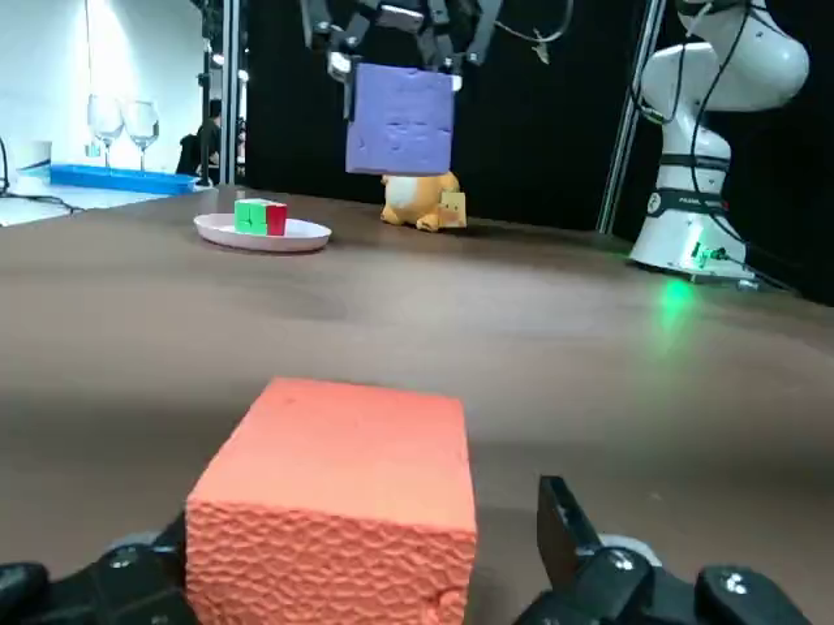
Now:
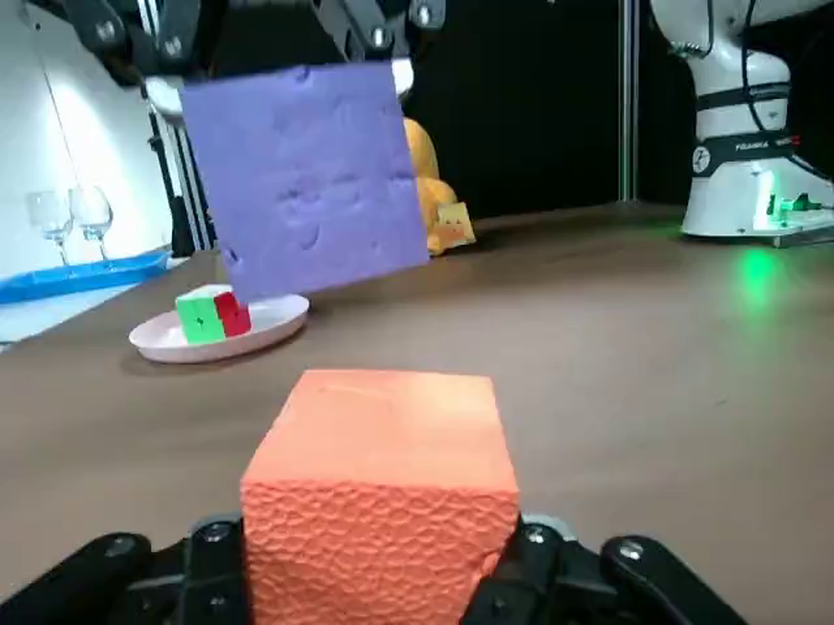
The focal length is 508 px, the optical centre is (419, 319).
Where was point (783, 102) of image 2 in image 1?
[721, 174]
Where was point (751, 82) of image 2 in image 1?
[699, 152]
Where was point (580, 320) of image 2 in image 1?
[526, 285]
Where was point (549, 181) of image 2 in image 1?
[540, 200]
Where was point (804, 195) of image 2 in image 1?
[722, 249]
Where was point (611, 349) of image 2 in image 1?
[539, 300]
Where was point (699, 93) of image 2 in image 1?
[663, 151]
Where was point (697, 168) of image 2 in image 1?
[650, 209]
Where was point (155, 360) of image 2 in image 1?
[209, 239]
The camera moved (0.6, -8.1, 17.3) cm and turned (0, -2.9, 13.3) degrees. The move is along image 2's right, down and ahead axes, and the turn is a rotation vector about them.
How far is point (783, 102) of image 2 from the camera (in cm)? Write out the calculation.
In image 1: (721, 174)
Lens distortion: small
Corrected for the turn = (721, 174) rotated by (0, 2.9, -13.3) degrees = (713, 99)
Parallax in x = 713 - 783 = -70 px
Pixels from centre = 713 - 419 = 294 px
Depth = (focal length * move right - pixels from centre * move ahead) / parallax = (508 * 0.6 - 294 * 17.3) / (-70) = (304.8 - 5086.2) / (-70) = -4781.4 / (-70) = 68.3 cm
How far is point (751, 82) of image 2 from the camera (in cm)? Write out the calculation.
In image 1: (699, 152)
Lens distortion: small
Corrected for the turn = (699, 152) rotated by (0, 2.9, -13.3) degrees = (685, 83)
Parallax in x = 685 - 751 = -66 px
Pixels from centre = 685 - 419 = 266 px
Depth = (focal length * move right - pixels from centre * move ahead) / parallax = (508 * 0.6 - 266 * 17.3) / (-66) = (304.8 - 4601.8) / (-66) = -4297 / (-66) = 65.1 cm
